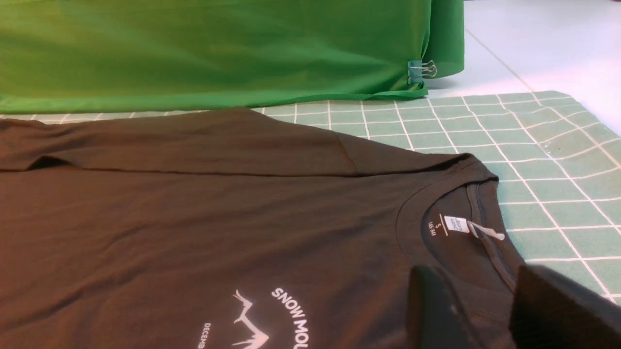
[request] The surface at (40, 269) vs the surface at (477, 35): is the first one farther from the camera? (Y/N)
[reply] N
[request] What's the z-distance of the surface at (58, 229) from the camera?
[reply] 423 mm
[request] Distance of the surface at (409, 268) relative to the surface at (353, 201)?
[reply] 101 mm
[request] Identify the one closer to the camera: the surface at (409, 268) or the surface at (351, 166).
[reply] the surface at (409, 268)
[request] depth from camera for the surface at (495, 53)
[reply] 699 mm
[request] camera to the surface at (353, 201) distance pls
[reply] 419 mm
